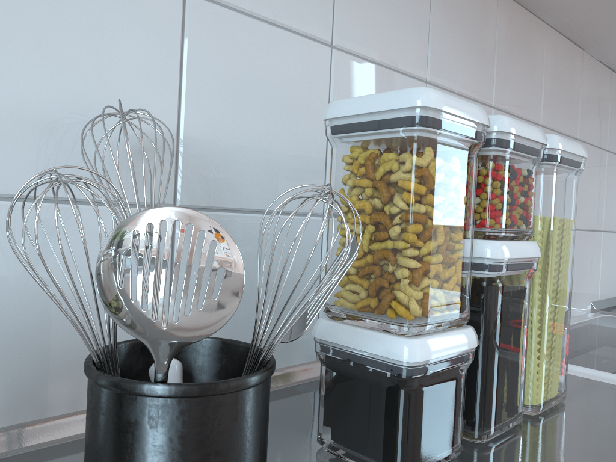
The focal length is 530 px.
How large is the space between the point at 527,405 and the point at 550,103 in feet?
2.27

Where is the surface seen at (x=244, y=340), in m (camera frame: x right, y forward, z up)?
(-0.05, 0.52, -0.11)

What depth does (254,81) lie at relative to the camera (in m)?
0.51

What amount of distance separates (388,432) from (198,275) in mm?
212

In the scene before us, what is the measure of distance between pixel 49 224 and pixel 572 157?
1.53ft

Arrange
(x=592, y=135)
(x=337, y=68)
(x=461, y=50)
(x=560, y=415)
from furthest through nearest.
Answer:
(x=592, y=135), (x=461, y=50), (x=337, y=68), (x=560, y=415)

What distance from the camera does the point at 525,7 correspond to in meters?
0.91

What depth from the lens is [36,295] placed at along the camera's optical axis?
384mm

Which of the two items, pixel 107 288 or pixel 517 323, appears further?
pixel 517 323

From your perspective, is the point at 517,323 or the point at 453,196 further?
the point at 517,323

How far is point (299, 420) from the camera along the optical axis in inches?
17.9

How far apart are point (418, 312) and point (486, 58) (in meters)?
0.61

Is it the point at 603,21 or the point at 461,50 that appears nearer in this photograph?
the point at 461,50

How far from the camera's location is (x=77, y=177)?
0.69 ft

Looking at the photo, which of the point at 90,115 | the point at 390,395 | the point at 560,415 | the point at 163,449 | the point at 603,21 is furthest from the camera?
the point at 603,21

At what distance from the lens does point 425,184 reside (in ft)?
1.14

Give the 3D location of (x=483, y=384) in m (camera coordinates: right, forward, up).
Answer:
(0.15, 0.42, -0.13)

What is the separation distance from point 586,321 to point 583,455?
0.71 metres

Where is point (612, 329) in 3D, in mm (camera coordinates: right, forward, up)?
(577, 960, -189)

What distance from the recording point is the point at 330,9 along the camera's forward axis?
58 centimetres

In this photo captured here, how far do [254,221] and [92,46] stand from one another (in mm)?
210

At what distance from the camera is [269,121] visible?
1.73 feet

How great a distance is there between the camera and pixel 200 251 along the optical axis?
0.48 metres
